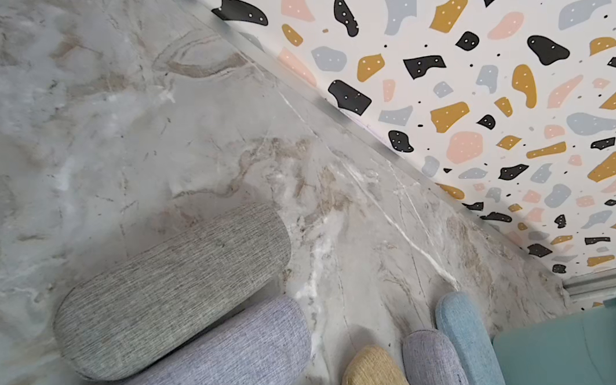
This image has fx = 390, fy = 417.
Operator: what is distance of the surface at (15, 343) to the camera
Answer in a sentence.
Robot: In camera coordinates, the surface at (15, 343) has a depth of 22.7 centimeters.
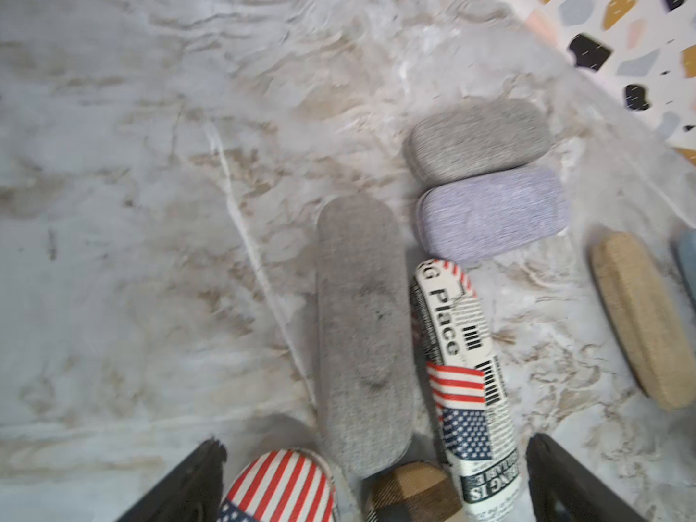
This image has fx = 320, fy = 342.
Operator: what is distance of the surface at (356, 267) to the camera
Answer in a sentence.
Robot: In camera coordinates, the surface at (356, 267) has a depth of 19.8 centimeters.
